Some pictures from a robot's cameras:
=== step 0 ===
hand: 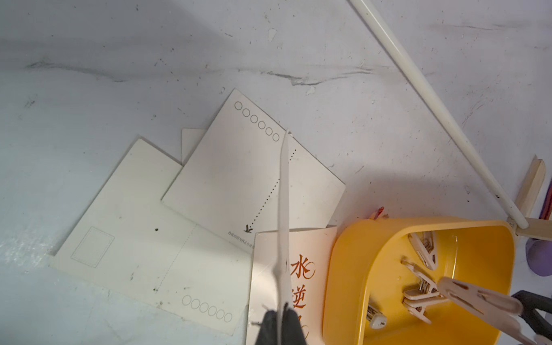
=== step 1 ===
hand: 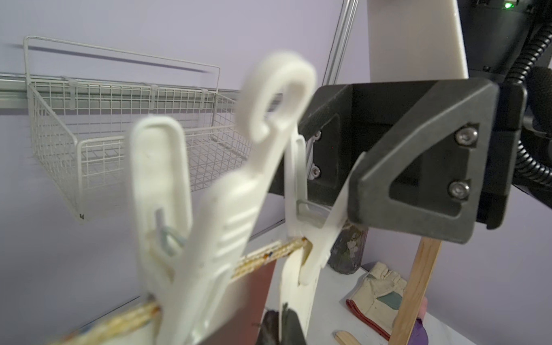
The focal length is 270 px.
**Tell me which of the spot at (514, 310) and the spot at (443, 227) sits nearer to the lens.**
the spot at (443, 227)

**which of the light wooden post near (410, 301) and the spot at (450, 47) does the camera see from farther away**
the light wooden post near (410, 301)

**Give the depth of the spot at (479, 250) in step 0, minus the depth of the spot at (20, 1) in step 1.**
5.2 cm

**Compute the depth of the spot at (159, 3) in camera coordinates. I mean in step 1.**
38.7 cm

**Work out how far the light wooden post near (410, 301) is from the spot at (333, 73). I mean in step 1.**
58.7 cm

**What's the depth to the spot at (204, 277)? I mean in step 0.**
22.2 cm

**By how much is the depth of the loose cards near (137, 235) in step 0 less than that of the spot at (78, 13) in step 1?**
12.9 cm

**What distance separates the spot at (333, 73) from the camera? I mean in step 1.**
78.5 cm

